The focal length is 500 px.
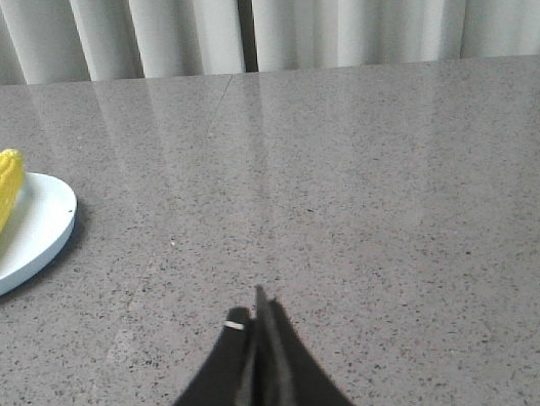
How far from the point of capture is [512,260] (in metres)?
0.359

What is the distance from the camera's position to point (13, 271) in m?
0.361

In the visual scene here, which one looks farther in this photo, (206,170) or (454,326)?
(206,170)

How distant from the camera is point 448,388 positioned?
27.8cm

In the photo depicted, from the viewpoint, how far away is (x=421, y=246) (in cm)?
37.9

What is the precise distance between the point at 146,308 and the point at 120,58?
0.530 meters

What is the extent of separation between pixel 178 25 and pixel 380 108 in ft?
1.094

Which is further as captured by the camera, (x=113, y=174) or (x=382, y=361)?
(x=113, y=174)

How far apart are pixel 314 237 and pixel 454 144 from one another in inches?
7.98

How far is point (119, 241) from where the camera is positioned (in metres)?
0.414

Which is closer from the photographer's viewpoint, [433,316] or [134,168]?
[433,316]

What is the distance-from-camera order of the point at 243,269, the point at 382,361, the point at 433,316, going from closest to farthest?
1. the point at 382,361
2. the point at 433,316
3. the point at 243,269

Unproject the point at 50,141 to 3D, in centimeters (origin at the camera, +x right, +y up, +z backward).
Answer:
(-26.1, 7.3, -59.4)

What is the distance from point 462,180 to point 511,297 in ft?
0.473

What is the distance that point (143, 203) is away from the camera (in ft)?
1.511

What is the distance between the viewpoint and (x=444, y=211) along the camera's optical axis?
1.355 feet

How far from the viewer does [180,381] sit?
29.3 cm

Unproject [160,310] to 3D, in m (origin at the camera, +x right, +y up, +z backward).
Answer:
(-0.075, -0.073, -0.343)

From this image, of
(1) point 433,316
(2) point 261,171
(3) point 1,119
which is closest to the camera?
(1) point 433,316

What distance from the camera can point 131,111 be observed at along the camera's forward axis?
0.658 meters

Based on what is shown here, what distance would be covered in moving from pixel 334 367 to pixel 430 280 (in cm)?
9.9

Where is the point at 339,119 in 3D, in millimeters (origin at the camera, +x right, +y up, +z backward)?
(79, 95, -580)

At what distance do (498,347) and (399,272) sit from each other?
0.080 m
